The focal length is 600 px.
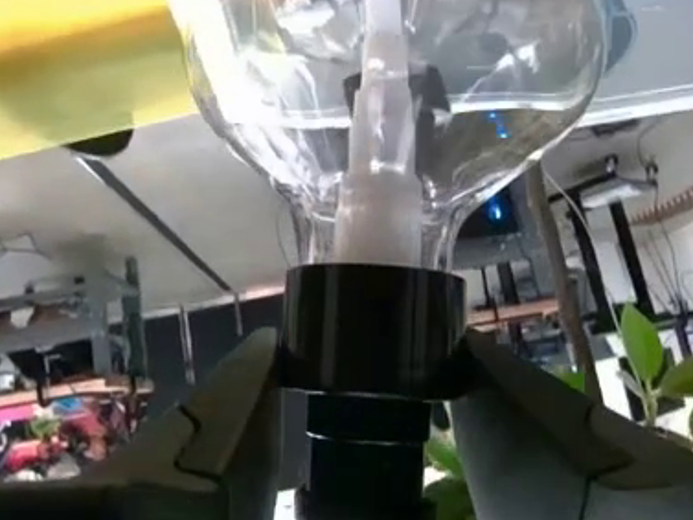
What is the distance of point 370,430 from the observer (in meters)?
0.087

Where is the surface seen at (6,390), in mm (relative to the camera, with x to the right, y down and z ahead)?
(-1884, 723, 3197)

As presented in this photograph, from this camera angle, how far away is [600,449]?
0.213 ft

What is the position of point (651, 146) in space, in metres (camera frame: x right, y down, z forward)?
(1.719, -0.645, 3.413)

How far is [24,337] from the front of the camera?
3.076 m

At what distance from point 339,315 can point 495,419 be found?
0.026m

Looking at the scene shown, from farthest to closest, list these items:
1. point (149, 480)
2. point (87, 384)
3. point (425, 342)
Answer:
1. point (87, 384)
2. point (425, 342)
3. point (149, 480)

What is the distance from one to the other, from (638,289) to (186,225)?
2.705 m

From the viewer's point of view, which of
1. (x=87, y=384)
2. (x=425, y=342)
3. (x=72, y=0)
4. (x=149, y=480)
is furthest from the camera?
(x=87, y=384)

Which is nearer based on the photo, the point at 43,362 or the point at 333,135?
the point at 333,135

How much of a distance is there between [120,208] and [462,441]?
294.2cm

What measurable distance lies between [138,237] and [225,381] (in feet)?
10.986

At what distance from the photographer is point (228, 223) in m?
3.181

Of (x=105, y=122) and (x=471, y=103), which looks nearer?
(x=471, y=103)

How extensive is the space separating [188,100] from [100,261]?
3.397 meters

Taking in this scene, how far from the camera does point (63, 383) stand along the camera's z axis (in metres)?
3.147

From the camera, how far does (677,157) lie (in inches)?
144.75

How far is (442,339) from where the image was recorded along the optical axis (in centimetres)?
9.1

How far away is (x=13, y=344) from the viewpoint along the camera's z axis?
119.68 inches

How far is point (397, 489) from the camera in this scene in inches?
3.43

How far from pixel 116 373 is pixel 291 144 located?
137.73 inches

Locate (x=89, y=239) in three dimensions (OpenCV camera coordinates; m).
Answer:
(-1.388, -0.109, 3.131)
